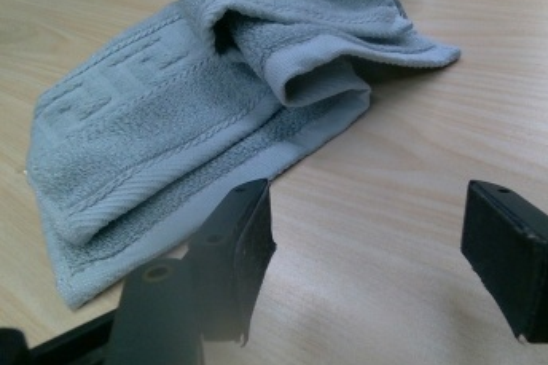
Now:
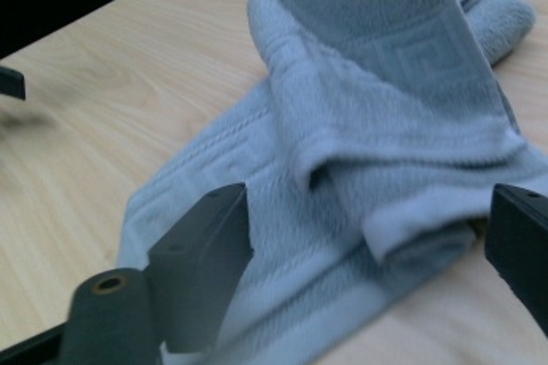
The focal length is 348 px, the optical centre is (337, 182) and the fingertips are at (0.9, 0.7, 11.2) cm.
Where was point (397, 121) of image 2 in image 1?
[296, 1]
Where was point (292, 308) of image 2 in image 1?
[211, 166]
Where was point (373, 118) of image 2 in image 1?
out of view
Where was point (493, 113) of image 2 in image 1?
[383, 4]
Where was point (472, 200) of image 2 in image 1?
[360, 47]
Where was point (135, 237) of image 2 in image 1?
[46, 128]
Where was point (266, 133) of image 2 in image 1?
[179, 33]
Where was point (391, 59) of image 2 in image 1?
out of view
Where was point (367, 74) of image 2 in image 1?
out of view
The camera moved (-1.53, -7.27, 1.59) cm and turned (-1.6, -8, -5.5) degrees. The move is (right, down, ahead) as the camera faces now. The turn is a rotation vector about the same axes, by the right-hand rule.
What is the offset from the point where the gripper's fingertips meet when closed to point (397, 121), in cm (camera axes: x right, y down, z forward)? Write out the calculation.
In image 1: (296, 1)
Lens distortion: small
Corrected for the turn = (296, 1) rotated by (1.6, 8, 5.5) degrees = (363, -12)
Disparity in y = -12 - 121 = -133 px
Pixels from centre = -12 - 182 = -194 px
Depth = (focal length * move down - pixels from centre * move ahead) / disparity = (348 * (-7.27) - (-194) * 1.59) / (-133) = (-2529.96 - (-308.46)) / (-133) = -2221.5 / (-133) = 16.7 cm
Right of the camera = (x - centre x) * depth / focal length = (397 - 337) * 16.7 / 348 = 2.9 cm
Down from the camera = (y - centre y) * depth / focal length = (121 - 182) * 16.7 / 348 = -2.9 cm
From the fingertips = (right, down, depth) - fingertips = (2.9, -2.9, 16.7) - (0.9, 0.7, 11.2) = (2.0, -3.6, 5.5) cm
Would closing now pinch that exact spot? no
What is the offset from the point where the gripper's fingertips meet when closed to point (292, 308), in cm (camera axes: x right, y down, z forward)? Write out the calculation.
In image 1: (211, 166)
Lens distortion: small
Corrected for the turn = (211, 166) rotated by (1.6, 8, 5.5) degrees = (266, 148)
Disparity in y = 148 - 308 = -160 px
Pixels from centre = 148 - 182 = -34 px
Depth = (focal length * move down - pixels from centre * move ahead) / disparity = (348 * (-7.27) - (-34) * 1.59) / (-160) = (-2529.96 - (-54.06)) / (-160) = -2475.9 / (-160) = 15.5 cm
Right of the camera = (x - centre x) * depth / focal length = (292 - 337) * 15.5 / 348 = -2.0 cm
Down from the camera = (y - centre y) * depth / focal length = (308 - 182) * 15.5 / 348 = 5.6 cm
From the fingertips = (right, down, depth) - fingertips = (-2.0, 5.6, 15.5) - (0.9, 0.7, 11.2) = (-2.9, 4.9, 4.3) cm
Would closing now pinch that exact spot? no
